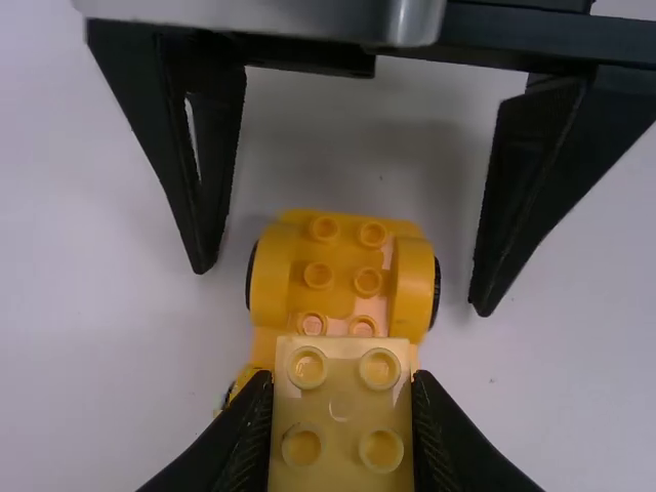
What's the camera's distance to the spot at pixel [83, 130]?
(A) 13.8 inches
(B) 6.8 inches
(C) 9.7 inches
(D) 4.7 inches
Answer: B
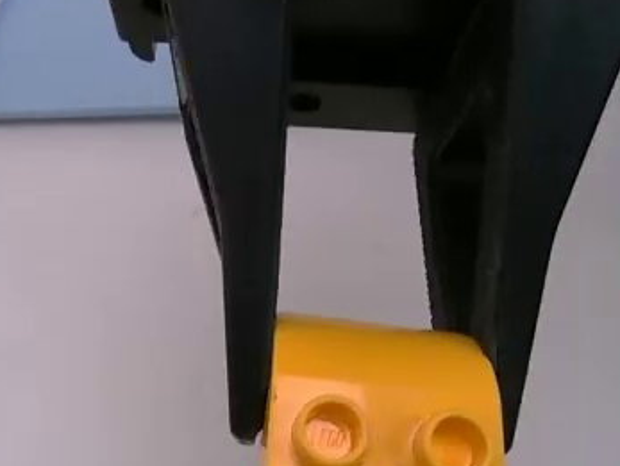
What's the camera's distance to the spot at pixel [218, 361]?
(A) 14.7 inches
(B) 28.0 inches
Answer: A
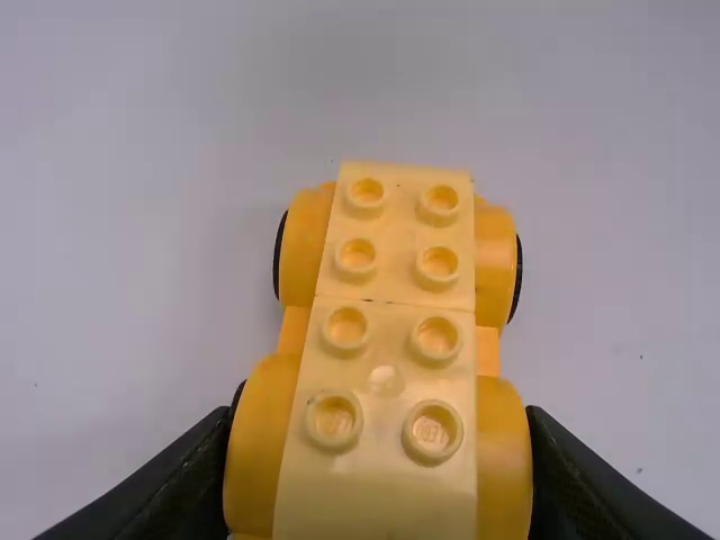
What's the camera's distance to the pale blocks at [384, 380]?
(A) 5.8 inches
(B) 1.6 inches
(C) 0.8 inches
(D) 3.0 inches
Answer: D
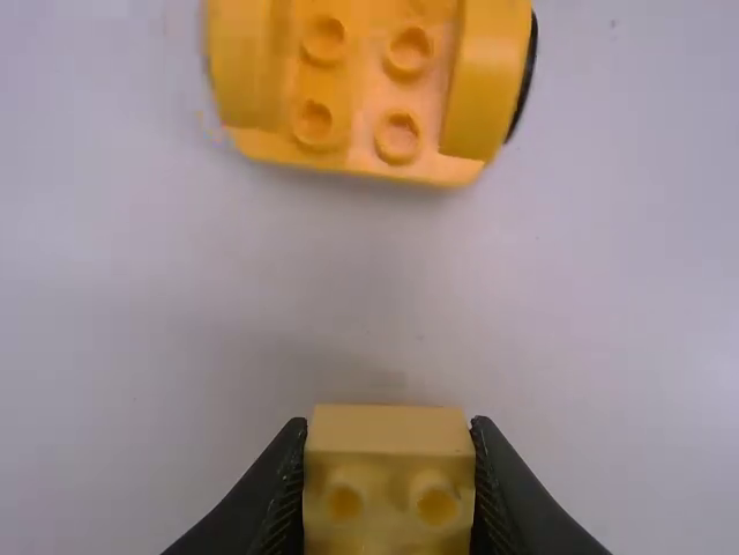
What's the camera's distance to the spot at pixel [248, 318]?
(A) 2.2 inches
(B) 4.4 inches
(C) 1.1 inches
Answer: B
